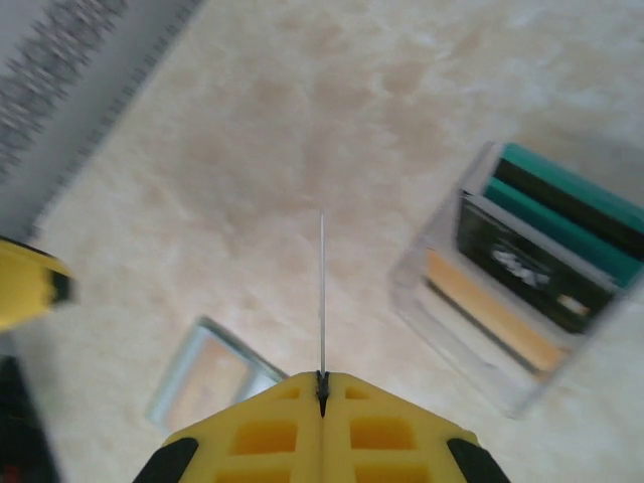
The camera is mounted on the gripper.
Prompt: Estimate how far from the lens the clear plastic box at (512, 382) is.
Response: 24.3 centimetres

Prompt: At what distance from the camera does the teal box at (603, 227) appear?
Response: 19.1 centimetres

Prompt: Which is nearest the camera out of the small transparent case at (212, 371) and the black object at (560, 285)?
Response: the black object

